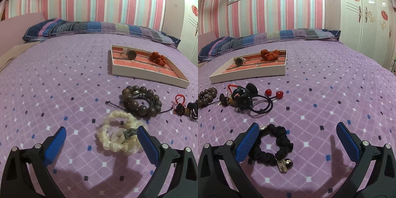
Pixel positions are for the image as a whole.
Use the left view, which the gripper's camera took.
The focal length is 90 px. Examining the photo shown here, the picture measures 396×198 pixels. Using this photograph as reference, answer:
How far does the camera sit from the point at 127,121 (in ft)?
0.484

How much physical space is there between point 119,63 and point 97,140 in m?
0.284

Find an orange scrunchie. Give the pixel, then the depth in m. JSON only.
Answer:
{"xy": [157, 58], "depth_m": 0.356}

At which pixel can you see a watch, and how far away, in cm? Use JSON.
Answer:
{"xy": [130, 54], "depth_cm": 34.9}

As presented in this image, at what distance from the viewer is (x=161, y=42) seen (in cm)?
86.9

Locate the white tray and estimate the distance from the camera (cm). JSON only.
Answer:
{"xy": [145, 71], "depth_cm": 24.9}

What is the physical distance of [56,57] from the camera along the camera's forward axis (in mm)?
387

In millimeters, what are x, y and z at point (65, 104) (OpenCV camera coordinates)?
(-70, 11, 190)

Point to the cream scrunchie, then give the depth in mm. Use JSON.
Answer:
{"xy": [120, 134], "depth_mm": 143}

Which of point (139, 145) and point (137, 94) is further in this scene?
point (137, 94)

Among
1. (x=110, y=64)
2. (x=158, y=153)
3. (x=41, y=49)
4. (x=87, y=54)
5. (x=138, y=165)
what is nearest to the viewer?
(x=158, y=153)

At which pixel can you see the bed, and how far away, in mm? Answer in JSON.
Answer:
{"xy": [40, 91], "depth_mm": 216}

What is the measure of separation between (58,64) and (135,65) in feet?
0.988

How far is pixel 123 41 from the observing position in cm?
61.7

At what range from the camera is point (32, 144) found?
0.404 feet

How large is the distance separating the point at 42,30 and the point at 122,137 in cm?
146.5

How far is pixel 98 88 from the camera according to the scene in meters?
0.227

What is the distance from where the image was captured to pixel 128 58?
1.220ft

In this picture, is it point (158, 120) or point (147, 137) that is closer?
point (147, 137)

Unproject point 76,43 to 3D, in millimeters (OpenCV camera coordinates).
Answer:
(-155, -381, 548)

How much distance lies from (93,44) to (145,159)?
0.594m

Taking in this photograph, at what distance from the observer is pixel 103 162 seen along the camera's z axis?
0.118 meters
